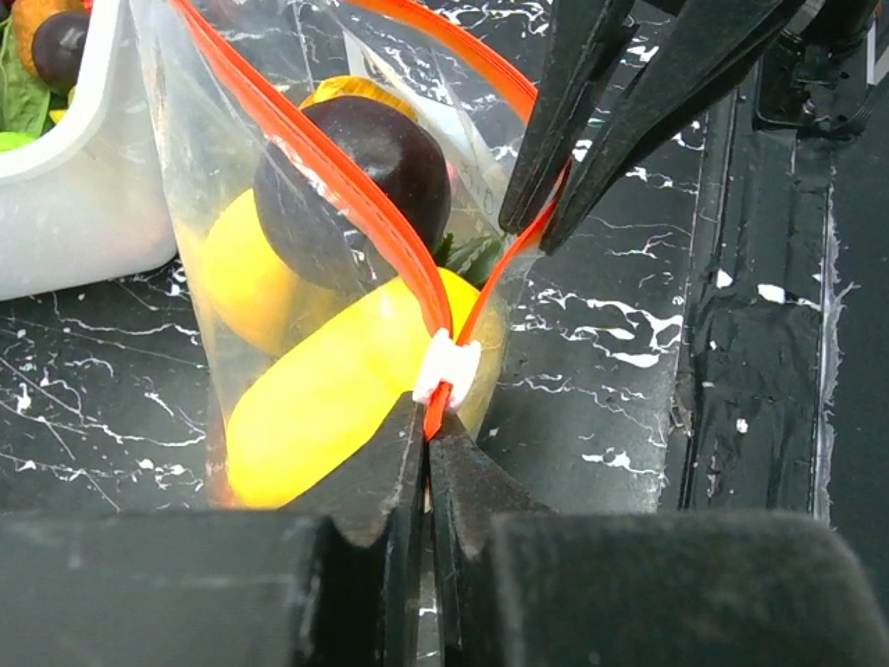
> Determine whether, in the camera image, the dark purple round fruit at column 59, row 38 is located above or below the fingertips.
Above.
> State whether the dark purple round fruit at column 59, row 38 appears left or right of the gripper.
left
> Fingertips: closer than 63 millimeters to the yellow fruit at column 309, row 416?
Yep.
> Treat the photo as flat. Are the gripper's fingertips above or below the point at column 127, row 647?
Above.
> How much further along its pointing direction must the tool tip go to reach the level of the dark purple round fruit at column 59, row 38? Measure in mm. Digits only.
338
